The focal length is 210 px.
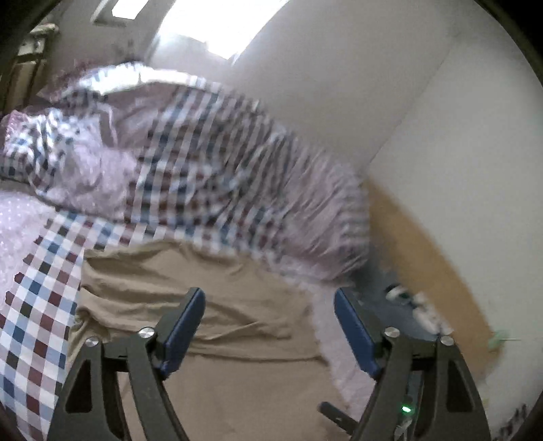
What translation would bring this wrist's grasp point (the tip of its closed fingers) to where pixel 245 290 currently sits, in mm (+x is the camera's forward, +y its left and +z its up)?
(346, 51, -94)

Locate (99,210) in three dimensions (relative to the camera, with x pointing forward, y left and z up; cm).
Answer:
(35.5, 37.6, 5.7)

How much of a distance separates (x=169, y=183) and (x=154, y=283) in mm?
275

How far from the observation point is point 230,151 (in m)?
0.662

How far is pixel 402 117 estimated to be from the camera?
1099 mm

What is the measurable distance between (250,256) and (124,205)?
1.202 ft

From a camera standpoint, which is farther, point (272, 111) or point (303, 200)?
point (272, 111)

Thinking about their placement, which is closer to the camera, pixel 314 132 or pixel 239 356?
pixel 239 356

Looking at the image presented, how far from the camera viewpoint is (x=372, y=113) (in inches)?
41.94

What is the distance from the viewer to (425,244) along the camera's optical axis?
87.2cm

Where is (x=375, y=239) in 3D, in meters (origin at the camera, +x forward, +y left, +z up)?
(1.058, -0.606, -0.021)

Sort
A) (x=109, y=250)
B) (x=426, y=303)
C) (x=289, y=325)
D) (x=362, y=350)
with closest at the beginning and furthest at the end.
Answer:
(x=362, y=350)
(x=109, y=250)
(x=289, y=325)
(x=426, y=303)

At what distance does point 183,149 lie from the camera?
1.762 feet

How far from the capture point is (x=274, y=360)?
14.49 inches

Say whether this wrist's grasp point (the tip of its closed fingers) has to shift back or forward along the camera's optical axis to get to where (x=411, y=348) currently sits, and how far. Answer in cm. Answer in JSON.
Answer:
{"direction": "back", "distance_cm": 7.0}

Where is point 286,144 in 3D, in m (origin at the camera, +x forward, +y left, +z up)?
(0.801, -0.080, 0.376)

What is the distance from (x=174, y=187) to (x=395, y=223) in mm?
1136

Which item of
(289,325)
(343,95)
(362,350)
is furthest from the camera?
(343,95)

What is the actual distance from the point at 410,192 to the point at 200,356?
1305 mm

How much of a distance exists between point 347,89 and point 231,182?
95.8 cm

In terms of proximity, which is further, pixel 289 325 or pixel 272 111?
pixel 272 111

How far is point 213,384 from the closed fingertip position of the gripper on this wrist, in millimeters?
259

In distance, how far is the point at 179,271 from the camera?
0.404 meters

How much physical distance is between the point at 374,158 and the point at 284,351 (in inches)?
55.96

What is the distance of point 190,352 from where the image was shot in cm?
28.7

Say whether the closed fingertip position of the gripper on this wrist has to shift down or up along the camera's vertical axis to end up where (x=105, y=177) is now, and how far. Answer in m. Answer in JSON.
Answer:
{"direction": "up", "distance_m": 0.173}

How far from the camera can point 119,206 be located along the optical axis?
394 millimetres
